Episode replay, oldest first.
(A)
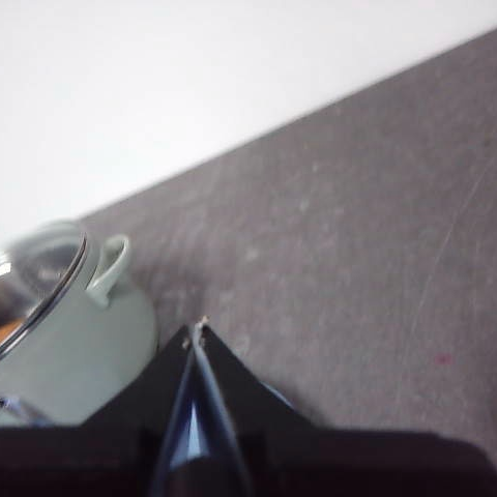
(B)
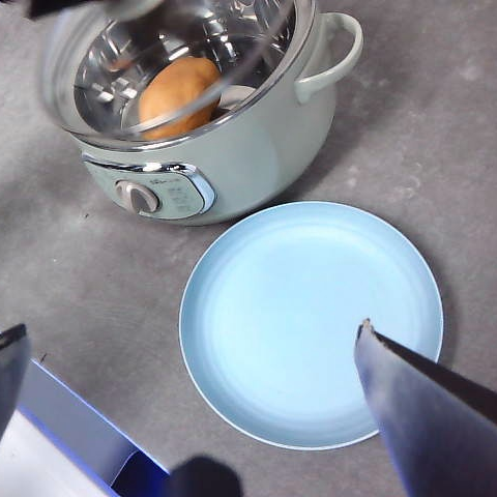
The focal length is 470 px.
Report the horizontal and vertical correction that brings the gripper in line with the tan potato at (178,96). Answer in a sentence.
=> The sideways and vertical offset from the gripper's axis to the tan potato at (178,96) is 13 mm to the left and 48 mm up.
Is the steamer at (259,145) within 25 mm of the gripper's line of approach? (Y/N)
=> N.
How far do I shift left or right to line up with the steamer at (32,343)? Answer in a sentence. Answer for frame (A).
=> The lateral shift required before the jaws line up with the steamer at (32,343) is 118 mm to the left.
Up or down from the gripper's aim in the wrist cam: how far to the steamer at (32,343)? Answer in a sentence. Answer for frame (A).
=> In the wrist camera image, the vertical offset of the steamer at (32,343) from the gripper's pointing line is 118 mm down.
